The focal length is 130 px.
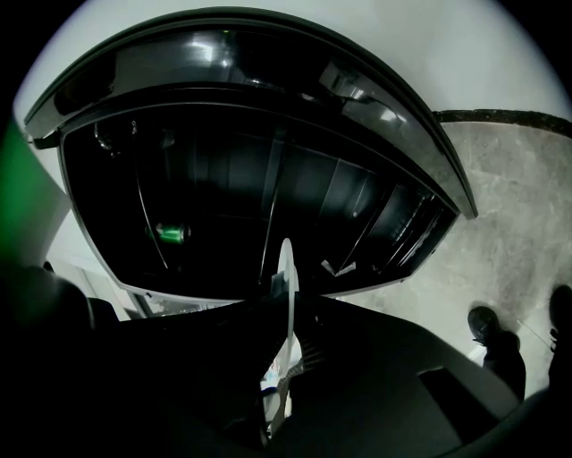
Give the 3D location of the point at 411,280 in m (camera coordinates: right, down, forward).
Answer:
(0.549, 0.242, 0.471)

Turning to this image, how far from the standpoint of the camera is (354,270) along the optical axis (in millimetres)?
395

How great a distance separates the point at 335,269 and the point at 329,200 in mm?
257

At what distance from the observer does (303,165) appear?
39.8cm

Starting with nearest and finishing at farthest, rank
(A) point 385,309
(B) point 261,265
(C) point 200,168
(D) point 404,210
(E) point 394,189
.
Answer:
1. (B) point 261,265
2. (C) point 200,168
3. (E) point 394,189
4. (D) point 404,210
5. (A) point 385,309

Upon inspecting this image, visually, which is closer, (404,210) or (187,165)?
(187,165)

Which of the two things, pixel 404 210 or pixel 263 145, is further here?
pixel 404 210

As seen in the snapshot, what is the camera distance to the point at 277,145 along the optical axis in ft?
1.060

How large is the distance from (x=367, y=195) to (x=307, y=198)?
252 millimetres

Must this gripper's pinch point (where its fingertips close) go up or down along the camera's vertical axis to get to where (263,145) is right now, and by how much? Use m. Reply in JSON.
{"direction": "up", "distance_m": 0.267}

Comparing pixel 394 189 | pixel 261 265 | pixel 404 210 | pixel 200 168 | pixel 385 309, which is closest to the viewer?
pixel 261 265

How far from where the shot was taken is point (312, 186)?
17.57 inches

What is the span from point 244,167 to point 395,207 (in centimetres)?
52.7

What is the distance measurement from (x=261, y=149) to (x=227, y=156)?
9.0 centimetres

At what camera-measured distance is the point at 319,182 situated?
0.442m

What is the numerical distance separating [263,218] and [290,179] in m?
0.152

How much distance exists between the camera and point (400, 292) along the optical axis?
1.692ft

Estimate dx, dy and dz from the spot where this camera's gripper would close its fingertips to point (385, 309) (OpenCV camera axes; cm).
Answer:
(52.3, 39.8, 47.4)

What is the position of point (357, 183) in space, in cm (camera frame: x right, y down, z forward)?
(25.9, -16.9, 48.1)

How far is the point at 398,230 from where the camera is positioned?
504mm

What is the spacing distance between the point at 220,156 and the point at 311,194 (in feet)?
1.008

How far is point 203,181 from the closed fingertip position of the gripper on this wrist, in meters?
0.366

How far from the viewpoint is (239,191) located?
36.8 centimetres

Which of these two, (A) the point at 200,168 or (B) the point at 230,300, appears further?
(A) the point at 200,168

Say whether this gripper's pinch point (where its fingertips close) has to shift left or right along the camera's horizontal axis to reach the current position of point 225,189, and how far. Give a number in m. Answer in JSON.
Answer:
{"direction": "left", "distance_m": 0.178}

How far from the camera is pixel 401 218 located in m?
0.475

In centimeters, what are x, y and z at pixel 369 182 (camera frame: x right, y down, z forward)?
(31.0, -17.6, 47.8)
